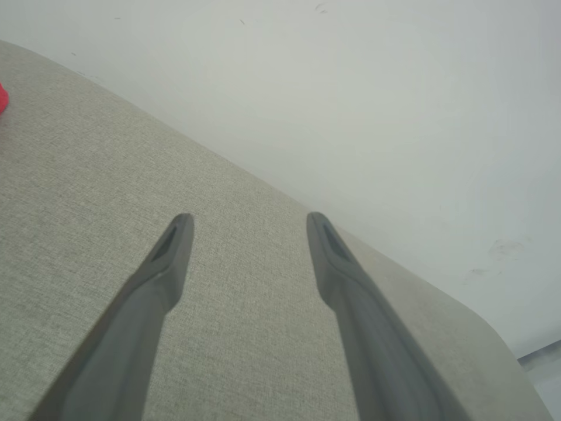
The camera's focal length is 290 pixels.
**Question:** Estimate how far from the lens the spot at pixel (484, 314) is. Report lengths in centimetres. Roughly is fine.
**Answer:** Around 93 centimetres.

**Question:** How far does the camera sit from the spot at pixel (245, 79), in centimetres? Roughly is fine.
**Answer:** Maybe 56 centimetres.

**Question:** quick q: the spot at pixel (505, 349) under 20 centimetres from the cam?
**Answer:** No.

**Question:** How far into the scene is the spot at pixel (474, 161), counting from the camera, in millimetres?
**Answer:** Around 648 millimetres.

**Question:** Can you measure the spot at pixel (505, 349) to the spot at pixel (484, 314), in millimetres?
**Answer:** Close to 395 millimetres.

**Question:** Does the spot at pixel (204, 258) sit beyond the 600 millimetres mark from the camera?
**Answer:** No.

